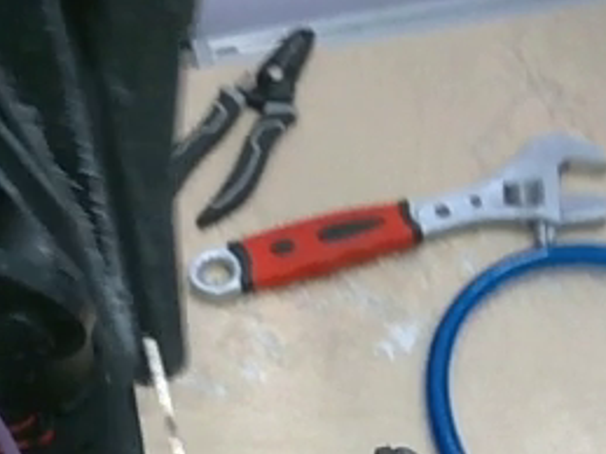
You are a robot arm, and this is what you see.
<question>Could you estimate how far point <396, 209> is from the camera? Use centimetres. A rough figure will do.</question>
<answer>60 centimetres</answer>
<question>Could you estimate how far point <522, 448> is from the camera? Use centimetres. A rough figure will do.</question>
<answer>52 centimetres</answer>
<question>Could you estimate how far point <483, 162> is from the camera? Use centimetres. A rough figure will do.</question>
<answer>64 centimetres</answer>
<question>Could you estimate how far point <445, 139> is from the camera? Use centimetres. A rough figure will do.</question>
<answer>65 centimetres</answer>
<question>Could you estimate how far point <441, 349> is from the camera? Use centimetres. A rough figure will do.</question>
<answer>55 centimetres</answer>
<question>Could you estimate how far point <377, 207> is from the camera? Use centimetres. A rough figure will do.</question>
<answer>60 centimetres</answer>
